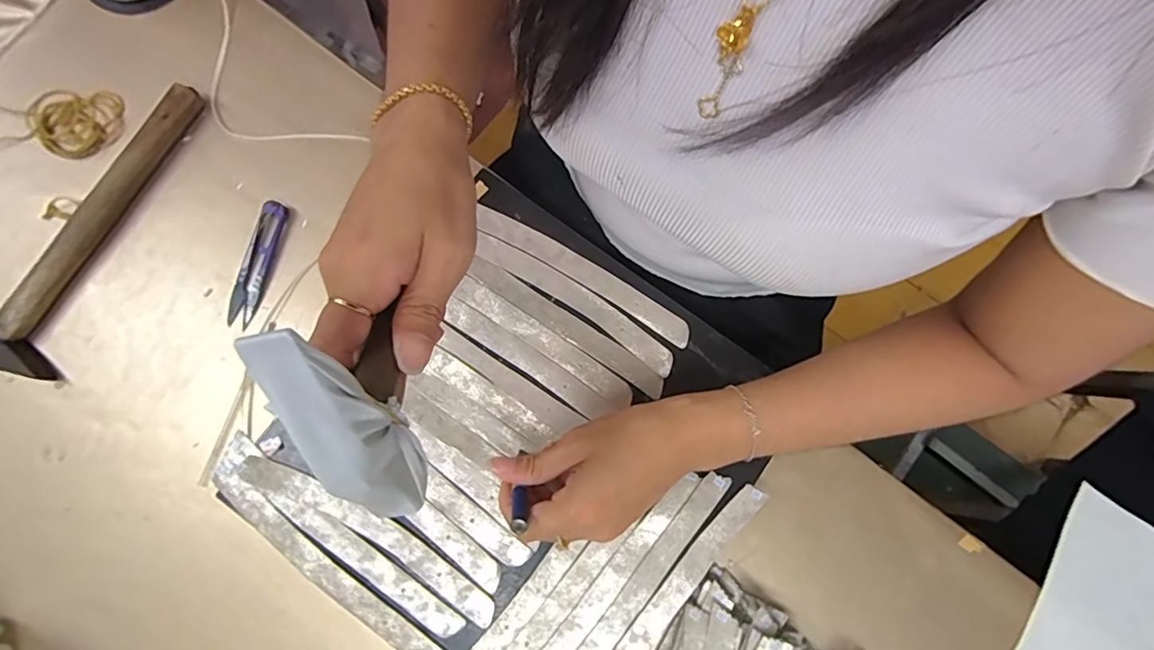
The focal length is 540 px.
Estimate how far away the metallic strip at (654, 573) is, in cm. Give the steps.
Edges: (722, 477), (593, 649)
True size ≈ 14.6 cm
Apparent size = sqrt((722 - 593)^2 + (649 - 477)^2) = 215 px
Distance from the camera = focal length * true size / apparent size = 540 * 14.6 / 215 = 36.7 cm
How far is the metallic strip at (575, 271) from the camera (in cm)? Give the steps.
Edges: (478, 213), (688, 335)
True size ≈ 18.3 cm
Apparent size = sqrt((688 - 478)^2 + (335 - 213)^2) = 243 px
Distance from the camera = focal length * true size / apparent size = 540 * 18.3 / 243 = 40.7 cm
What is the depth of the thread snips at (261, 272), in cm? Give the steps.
Edges: (275, 201), (231, 325)
True size ≈ 10.3 cm
Apparent size = sqrt((275 - 231)^2 + (325 - 201)^2) = 132 px
Distance from the camera = focal length * true size / apparent size = 540 * 10.3 / 132 = 42.1 cm
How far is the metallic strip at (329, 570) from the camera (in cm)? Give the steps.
Edges: (215, 478), (418, 649)
True size ≈ 17.9 cm
Apparent size = sqrt((418 - 215)^2 + (649 - 478)^2) = 265 px
Distance from the camera = focal length * true size / apparent size = 540 * 17.9 / 265 = 36.5 cm
